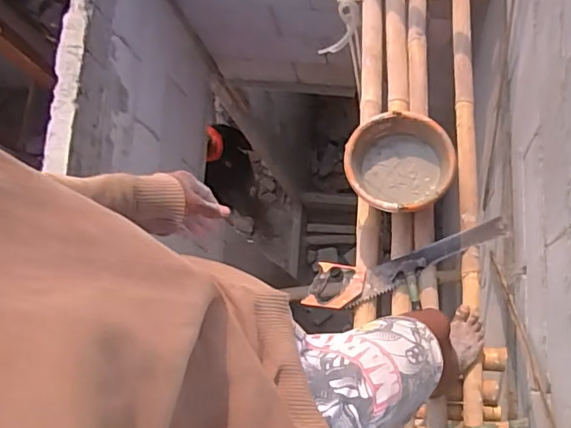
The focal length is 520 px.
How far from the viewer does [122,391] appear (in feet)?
0.879

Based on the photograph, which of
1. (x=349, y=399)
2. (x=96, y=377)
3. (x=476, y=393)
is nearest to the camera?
(x=96, y=377)

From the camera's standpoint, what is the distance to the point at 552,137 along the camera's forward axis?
3.369ft

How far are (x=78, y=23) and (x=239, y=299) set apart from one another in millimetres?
1609

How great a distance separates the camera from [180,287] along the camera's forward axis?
38.0 centimetres

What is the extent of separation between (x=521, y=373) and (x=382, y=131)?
70.4 centimetres

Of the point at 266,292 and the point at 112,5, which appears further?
the point at 112,5

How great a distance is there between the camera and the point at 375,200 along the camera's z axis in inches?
47.46

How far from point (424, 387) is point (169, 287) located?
427 mm

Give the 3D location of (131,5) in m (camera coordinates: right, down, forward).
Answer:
(-0.500, -0.717, 2.082)

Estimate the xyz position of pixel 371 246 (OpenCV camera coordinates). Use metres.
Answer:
(0.230, 0.087, 1.348)

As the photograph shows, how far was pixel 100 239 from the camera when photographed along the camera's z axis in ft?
1.183

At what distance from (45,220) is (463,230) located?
1.120 metres

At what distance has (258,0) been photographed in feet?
7.209

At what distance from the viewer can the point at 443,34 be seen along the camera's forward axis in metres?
1.964

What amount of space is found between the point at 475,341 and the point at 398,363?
2.212 feet

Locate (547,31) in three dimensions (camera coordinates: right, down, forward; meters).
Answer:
(0.585, -0.410, 1.109)

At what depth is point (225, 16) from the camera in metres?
2.301

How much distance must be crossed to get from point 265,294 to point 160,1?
2.000 m

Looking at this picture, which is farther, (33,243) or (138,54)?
(138,54)

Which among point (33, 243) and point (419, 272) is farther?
point (419, 272)

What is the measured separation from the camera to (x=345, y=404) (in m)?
0.516

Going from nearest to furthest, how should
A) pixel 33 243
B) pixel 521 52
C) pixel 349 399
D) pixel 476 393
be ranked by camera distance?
pixel 33 243
pixel 349 399
pixel 476 393
pixel 521 52
